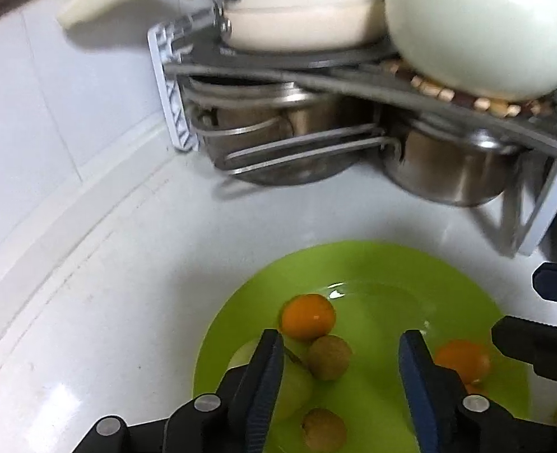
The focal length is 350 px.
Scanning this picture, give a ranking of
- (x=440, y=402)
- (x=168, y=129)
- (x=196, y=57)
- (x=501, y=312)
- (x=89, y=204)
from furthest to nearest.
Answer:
(x=168, y=129) → (x=89, y=204) → (x=196, y=57) → (x=501, y=312) → (x=440, y=402)

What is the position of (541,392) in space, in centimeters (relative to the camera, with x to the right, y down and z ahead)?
(18.2, 11.8, 17.0)

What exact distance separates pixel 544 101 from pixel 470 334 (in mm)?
198

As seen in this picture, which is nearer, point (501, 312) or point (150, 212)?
point (501, 312)

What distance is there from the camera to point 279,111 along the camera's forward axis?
11.08 inches

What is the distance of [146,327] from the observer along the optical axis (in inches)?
10.02

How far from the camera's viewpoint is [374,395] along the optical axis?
19.4cm

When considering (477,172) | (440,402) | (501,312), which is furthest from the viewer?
(477,172)

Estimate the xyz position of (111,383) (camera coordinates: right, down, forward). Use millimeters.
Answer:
(-132, 114, 221)

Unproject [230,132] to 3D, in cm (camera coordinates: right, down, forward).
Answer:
(-3.9, -7.4, 26.4)

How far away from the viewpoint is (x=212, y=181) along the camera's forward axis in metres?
0.378

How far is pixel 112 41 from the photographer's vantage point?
0.960ft

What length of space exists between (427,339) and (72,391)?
279mm

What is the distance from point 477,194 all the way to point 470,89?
132 mm

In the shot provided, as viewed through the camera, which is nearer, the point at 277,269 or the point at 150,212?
the point at 277,269

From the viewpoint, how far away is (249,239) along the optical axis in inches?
12.16

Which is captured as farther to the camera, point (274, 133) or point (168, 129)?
point (168, 129)

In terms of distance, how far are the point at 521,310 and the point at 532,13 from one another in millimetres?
224

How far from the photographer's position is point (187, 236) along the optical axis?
32.1cm

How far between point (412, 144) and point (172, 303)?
249mm

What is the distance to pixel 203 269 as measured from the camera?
0.953 ft

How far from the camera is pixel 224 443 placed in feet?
0.229

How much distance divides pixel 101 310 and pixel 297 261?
180 mm
